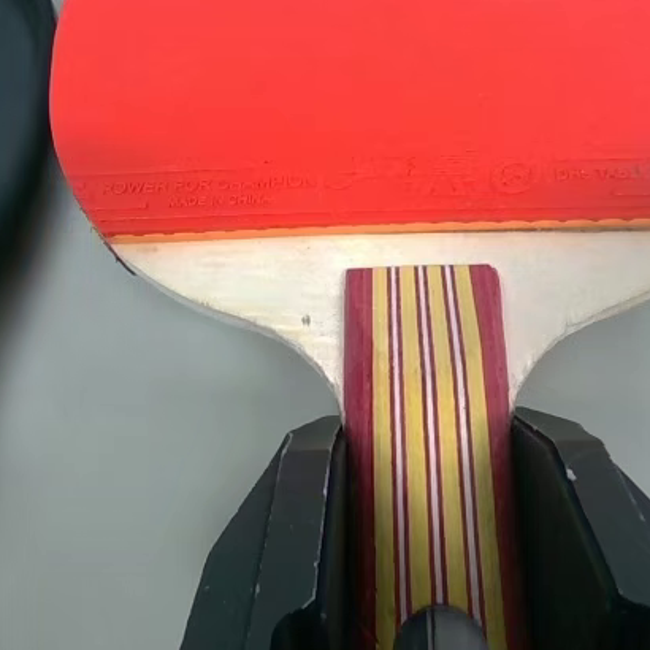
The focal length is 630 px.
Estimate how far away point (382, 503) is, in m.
0.08
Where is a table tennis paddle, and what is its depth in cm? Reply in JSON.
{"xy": [417, 178], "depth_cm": 11.2}
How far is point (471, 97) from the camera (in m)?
0.11
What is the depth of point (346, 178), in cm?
11.3
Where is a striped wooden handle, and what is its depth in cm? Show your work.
Position in the image: (427, 406)
Endpoints: (358, 508), (511, 499)
Size in pixels = √((511 − 358)² + (508 − 499)²) = 153 px
Physical size ≈ 2.1 cm
Depth = focal length × physical size ÷ size in pixels = 630 × 2.1 ÷ 153 = 8.6 cm
